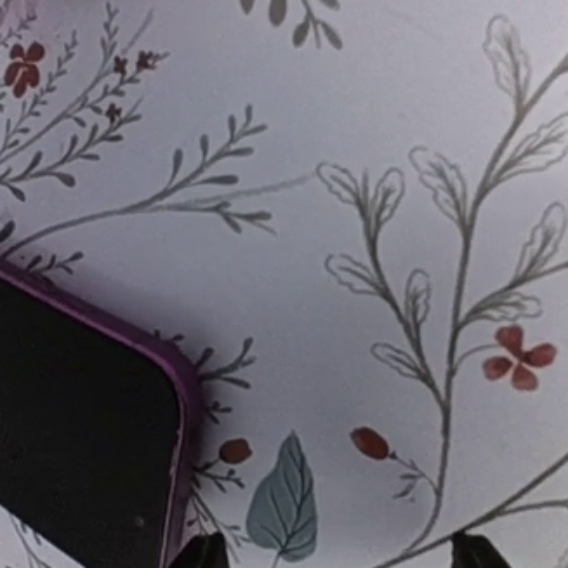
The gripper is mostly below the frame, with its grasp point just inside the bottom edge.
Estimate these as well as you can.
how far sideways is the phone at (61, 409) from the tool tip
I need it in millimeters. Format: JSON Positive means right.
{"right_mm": -64}

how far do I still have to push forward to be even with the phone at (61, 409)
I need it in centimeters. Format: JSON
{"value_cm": 3.5}

